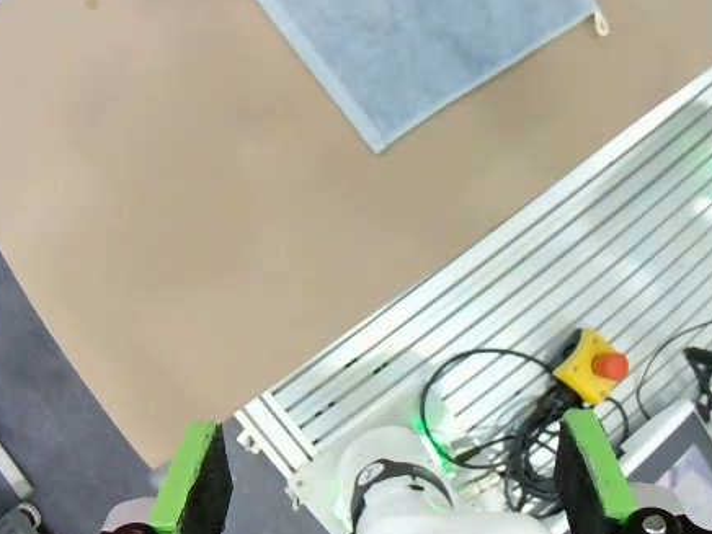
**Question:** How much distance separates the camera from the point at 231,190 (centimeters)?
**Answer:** about 63.8 cm

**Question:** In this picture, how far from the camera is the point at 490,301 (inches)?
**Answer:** about 31.3 in

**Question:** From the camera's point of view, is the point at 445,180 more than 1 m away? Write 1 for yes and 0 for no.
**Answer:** 0

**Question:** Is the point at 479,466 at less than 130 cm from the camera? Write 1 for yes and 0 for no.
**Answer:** 1

